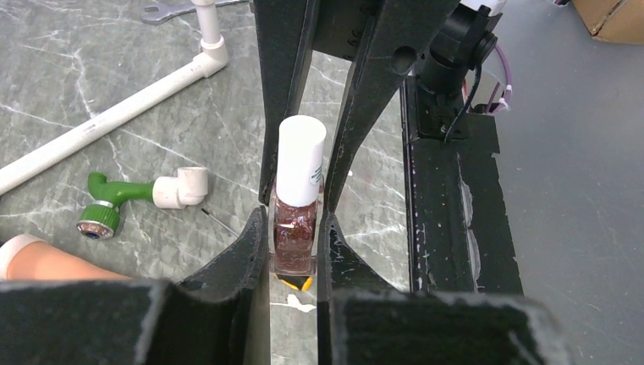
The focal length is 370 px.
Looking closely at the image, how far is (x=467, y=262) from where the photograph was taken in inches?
16.76

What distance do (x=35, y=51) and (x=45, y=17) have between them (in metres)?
0.083

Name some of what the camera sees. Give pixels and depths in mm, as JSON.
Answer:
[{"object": "cardboard box", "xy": [627, 5], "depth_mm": 570}, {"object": "grey floor", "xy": [585, 183], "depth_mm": 487}]

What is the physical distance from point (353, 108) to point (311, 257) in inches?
2.37

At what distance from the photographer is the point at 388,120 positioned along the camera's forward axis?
0.525 metres

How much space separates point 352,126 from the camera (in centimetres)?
13.6

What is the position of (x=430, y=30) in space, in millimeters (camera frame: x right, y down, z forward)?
(33, -46, 110)

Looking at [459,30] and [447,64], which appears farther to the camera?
[447,64]

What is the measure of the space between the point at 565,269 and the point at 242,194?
0.395 m

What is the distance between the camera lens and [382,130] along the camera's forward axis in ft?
1.691

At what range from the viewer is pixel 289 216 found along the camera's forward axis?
132 millimetres

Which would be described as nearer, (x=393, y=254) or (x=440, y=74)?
(x=393, y=254)

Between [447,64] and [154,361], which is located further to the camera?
[447,64]

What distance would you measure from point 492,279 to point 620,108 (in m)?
0.370

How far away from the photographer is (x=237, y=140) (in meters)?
0.496

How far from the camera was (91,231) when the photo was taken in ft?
1.293

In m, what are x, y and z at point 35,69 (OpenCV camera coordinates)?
(-0.436, -0.172, 0.540)

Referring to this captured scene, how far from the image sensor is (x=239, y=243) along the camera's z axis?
0.105 meters
